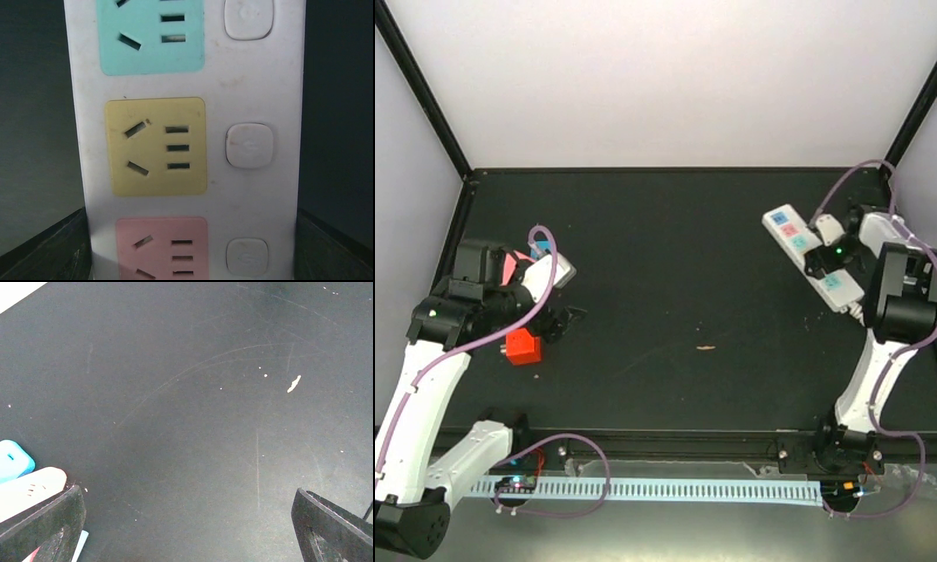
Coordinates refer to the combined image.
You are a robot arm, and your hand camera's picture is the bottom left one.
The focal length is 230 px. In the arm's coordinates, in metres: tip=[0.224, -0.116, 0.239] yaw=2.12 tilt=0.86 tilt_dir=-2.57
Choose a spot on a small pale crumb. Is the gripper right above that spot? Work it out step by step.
Small pale crumb: at (294, 384)
Where the gripper would land: (194, 516)
Offset right in the image ≈ 0.166 m
Offset up in the image ≈ 0.203 m
Image right, in the arm's axes = (cos(yaw), sin(yaw)) = (cos(2.12), sin(2.12)) = (-0.522, 0.853)
Image up, in the arm's axes = (-sin(yaw), cos(yaw)) = (-0.853, -0.522)
Move = offset right * image right + offset up * image up = 0.166 * (-0.522, 0.853) + 0.203 * (-0.853, -0.522) = (-0.260, 0.036) m
New position = tip + move = (0.224, -0.116) + (-0.260, 0.036) = (-0.036, -0.080) m
Distance to move = sqrt((-0.260)^2 + 0.036^2) = 0.262 m
Lined up (within 0.02 m)? 0.262 >= 0.02, so no
